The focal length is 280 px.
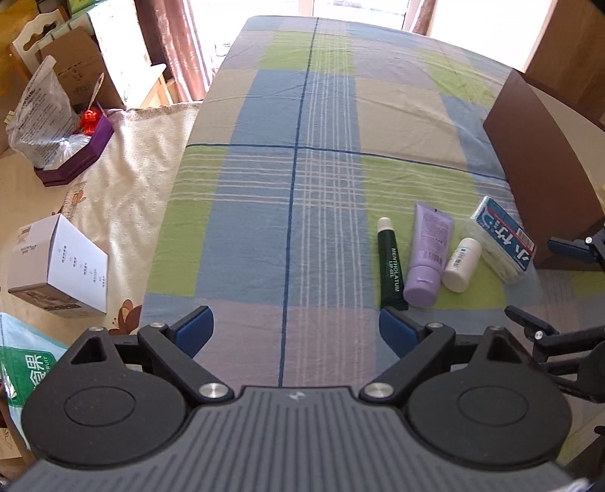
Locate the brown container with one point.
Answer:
(537,159)

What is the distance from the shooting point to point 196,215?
256mm

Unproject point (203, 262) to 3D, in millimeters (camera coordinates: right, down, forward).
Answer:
(-81, 18, 235)

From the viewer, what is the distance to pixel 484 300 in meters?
0.224

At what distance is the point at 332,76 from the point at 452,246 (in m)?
0.298

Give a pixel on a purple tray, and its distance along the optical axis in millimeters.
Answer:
(76, 155), 592 millimeters

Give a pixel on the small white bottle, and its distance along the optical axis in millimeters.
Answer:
(462, 264), 214 millimeters

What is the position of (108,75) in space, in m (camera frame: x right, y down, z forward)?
(-0.634, -0.559, 0.667)

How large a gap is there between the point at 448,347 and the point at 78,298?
0.537 meters

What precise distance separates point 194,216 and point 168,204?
0.034m

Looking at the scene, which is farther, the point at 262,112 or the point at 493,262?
the point at 262,112

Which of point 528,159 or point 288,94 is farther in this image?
point 288,94

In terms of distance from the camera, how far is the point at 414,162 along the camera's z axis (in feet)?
0.984

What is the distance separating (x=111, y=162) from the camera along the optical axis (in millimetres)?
641

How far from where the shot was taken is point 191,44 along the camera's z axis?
1.132 m

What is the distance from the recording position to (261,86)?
35.2 cm

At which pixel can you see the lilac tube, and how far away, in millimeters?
[427, 257], 214 millimeters

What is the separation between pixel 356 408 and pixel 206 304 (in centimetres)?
18.6

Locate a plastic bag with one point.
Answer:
(42, 114)

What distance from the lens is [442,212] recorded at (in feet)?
0.879

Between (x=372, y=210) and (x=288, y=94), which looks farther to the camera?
(x=288, y=94)

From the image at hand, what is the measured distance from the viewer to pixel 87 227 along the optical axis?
54.9 cm

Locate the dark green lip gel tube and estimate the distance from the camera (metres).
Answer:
[391,265], 0.226 metres
